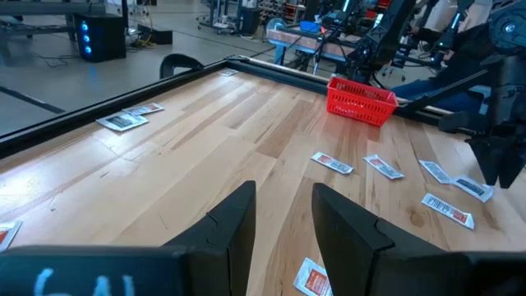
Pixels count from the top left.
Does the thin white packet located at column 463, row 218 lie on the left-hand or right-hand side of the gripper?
Right.
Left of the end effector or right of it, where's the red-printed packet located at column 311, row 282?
Right.
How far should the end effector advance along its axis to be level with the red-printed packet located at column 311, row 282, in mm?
88 mm.
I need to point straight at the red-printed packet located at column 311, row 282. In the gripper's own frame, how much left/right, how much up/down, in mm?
Right: 31 mm / down: 138 mm.
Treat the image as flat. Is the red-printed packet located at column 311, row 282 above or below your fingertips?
Below.
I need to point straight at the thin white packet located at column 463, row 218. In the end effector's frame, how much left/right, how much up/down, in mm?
Right: 258 mm / down: 153 mm.
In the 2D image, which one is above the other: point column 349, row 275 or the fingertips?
The fingertips.
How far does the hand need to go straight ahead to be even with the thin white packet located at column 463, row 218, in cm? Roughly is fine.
21 cm.
